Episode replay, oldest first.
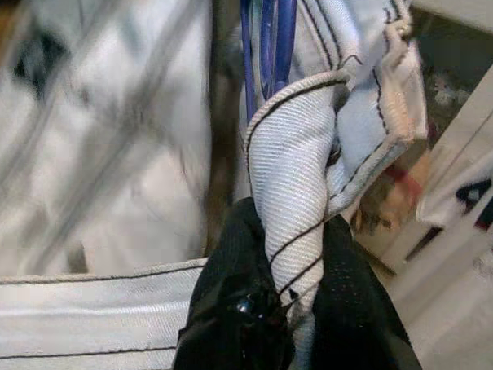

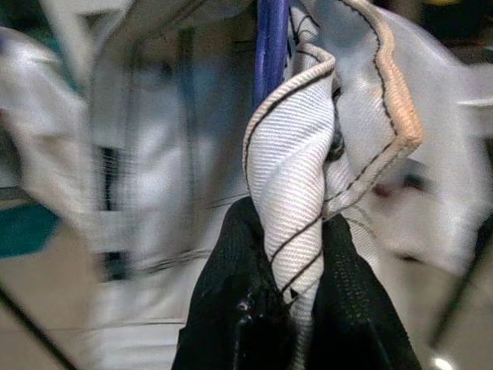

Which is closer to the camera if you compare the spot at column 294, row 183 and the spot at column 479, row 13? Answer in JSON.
{"answer": "spot at column 294, row 183"}
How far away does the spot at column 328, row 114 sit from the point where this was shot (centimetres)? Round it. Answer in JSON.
{"answer_cm": 7}
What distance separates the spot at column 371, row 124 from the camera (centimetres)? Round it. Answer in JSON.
{"answer_cm": 7}
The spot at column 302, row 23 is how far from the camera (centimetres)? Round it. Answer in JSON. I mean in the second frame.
{"answer_cm": 9}
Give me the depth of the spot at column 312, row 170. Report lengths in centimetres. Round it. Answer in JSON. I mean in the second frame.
{"answer_cm": 6}
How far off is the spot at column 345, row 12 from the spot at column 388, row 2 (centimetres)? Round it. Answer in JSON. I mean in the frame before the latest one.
{"answer_cm": 1}
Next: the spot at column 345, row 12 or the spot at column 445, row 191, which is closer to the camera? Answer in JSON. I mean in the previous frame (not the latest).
{"answer": "spot at column 345, row 12"}
